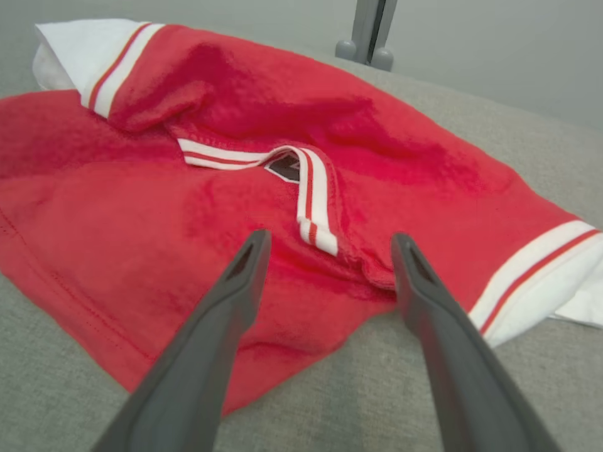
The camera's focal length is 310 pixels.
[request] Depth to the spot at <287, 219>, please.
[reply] That's 17.1 centimetres.
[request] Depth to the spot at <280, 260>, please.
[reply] That's 16.2 centimetres.
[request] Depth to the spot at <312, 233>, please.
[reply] That's 14.9 centimetres.
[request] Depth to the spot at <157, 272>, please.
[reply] That's 15.6 centimetres.
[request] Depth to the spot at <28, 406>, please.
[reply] That's 14.2 centimetres.
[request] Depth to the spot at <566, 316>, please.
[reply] That's 16.0 centimetres.
